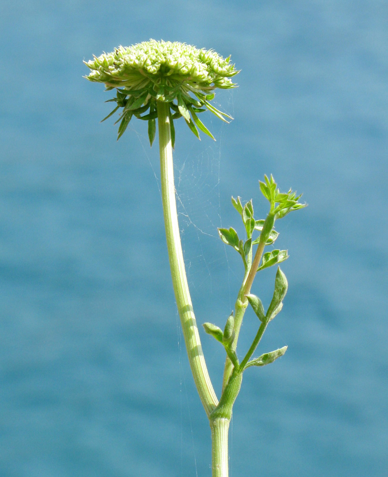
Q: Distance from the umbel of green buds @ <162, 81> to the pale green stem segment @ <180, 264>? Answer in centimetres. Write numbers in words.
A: seven centimetres
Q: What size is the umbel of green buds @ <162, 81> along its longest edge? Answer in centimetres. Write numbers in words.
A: five centimetres
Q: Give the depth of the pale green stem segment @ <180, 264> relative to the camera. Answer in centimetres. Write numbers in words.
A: twenty-six centimetres
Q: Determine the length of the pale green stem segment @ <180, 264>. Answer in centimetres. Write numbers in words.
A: ten centimetres
